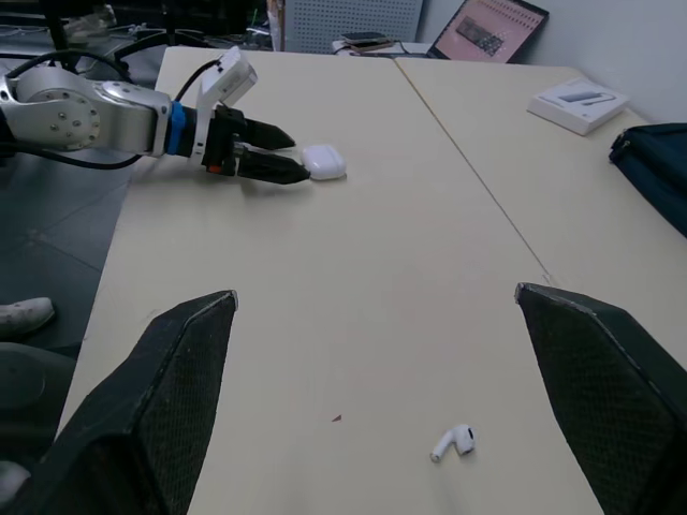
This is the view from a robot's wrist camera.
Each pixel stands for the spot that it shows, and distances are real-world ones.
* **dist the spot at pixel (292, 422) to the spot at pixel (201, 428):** 20cm
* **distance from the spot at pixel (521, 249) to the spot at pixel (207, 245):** 31cm
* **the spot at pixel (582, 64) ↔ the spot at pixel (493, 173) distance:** 54cm
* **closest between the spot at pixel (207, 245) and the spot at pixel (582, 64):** the spot at pixel (207, 245)
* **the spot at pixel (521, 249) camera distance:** 43cm
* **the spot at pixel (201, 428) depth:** 8cm
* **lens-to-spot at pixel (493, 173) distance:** 53cm
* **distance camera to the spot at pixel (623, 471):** 7cm
